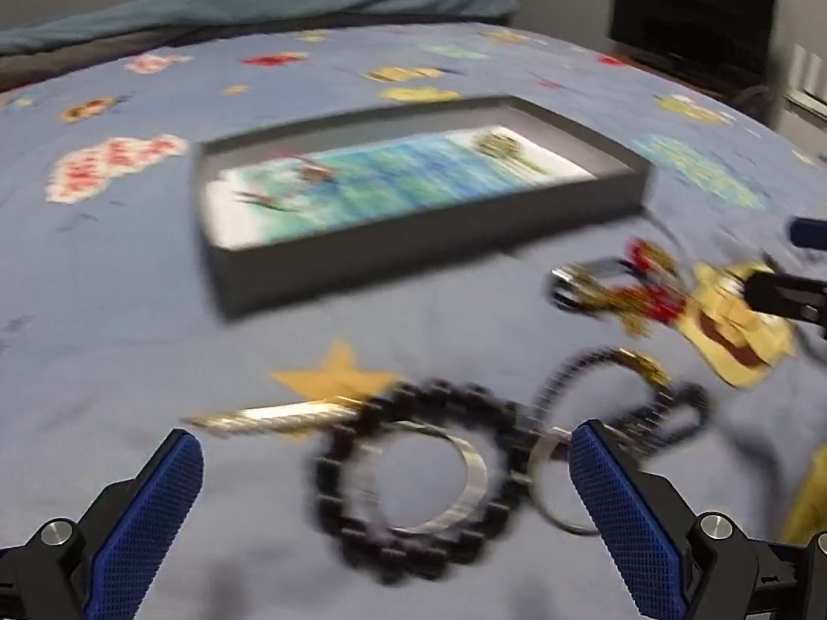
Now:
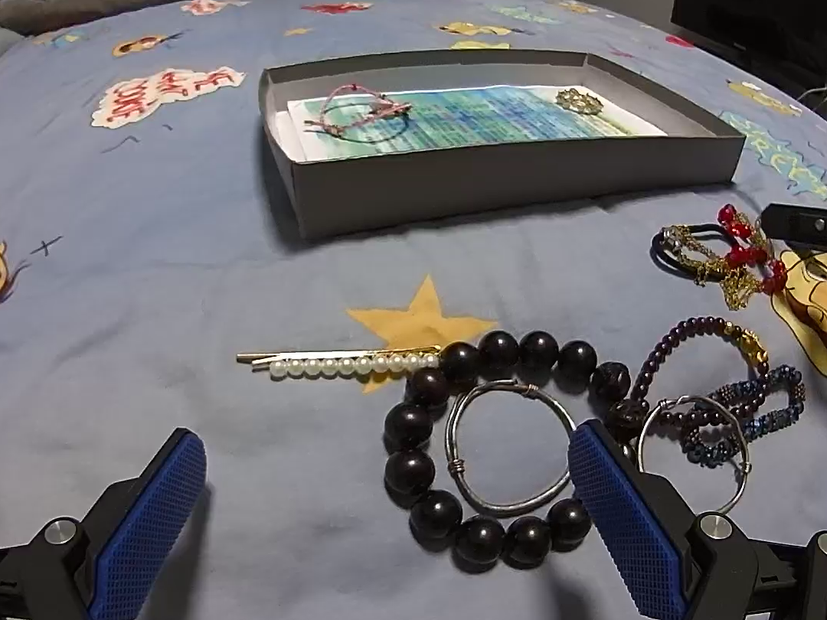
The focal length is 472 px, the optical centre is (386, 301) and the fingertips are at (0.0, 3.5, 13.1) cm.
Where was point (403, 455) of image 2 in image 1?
[324, 492]
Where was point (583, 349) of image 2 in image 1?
[478, 391]
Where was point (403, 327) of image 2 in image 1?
[321, 385]
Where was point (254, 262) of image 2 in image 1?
[196, 335]
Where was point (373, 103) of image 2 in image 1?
[301, 169]
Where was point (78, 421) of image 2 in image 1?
[63, 481]
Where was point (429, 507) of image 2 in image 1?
[345, 533]
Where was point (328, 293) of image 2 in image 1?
[257, 361]
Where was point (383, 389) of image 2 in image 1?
[308, 439]
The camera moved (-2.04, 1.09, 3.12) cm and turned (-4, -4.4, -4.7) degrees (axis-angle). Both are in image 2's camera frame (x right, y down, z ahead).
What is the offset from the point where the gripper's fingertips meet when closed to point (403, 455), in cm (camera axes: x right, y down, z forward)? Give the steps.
Same point in image 1: (324, 492)
Lens distortion: too large to triangulate
Depth by eye ≈ 13.1 cm
Right of the camera = (x − centre x) × depth ÷ focal length = (403 − 386) × 13.1 ÷ 472 = 0.5 cm
Down from the camera = (y − centre y) × depth ÷ focal length = (455 − 301) × 13.1 ÷ 472 = 4.3 cm
Offset = (right, down, depth) − fingertips = (0.5, 4.3, 13.1) − (0.0, 3.5, 13.1) = (0.5, 0.8, 0.0) cm
Between the fingers? yes
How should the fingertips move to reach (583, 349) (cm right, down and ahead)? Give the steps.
Same point in image 1: (478, 391)
Lens distortion: too large to triangulate
Depth by eye ≈ 15.5 cm
Right of the camera ≈ 6.9 cm
Down from the camera ≈ 1.7 cm
Offset = (right, down, depth) − fingertips = (6.9, 1.7, 15.5) − (0.0, 3.5, 13.1) = (6.9, -1.8, 2.4) cm
Between the fingers? no
